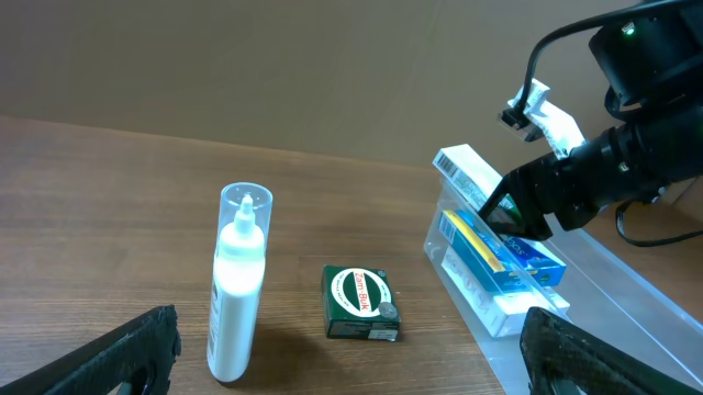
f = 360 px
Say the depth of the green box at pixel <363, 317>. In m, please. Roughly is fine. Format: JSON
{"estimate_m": 0.30}

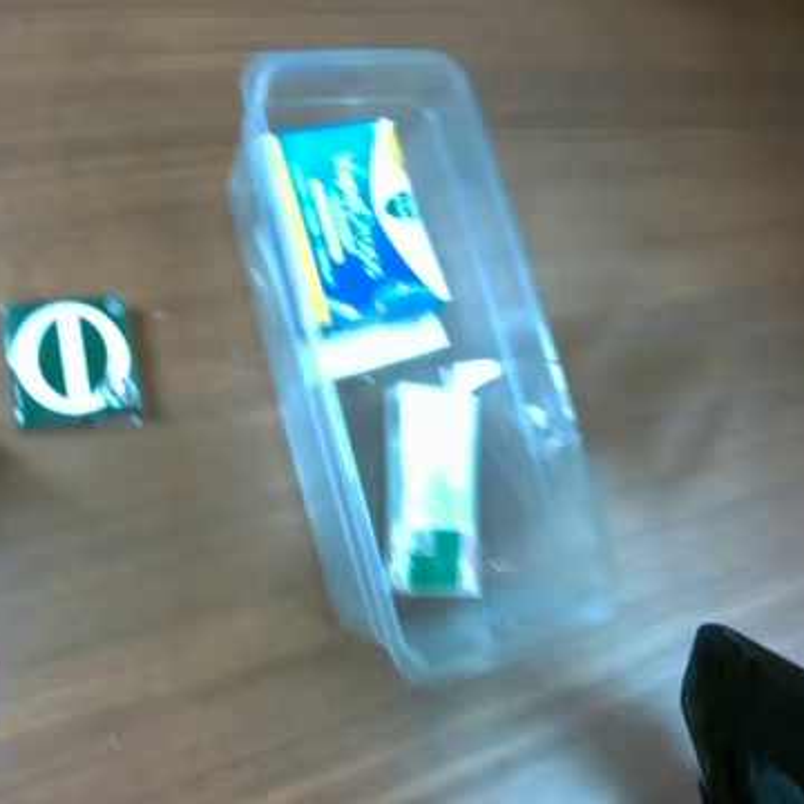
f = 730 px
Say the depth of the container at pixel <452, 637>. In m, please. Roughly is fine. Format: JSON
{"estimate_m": 0.43}

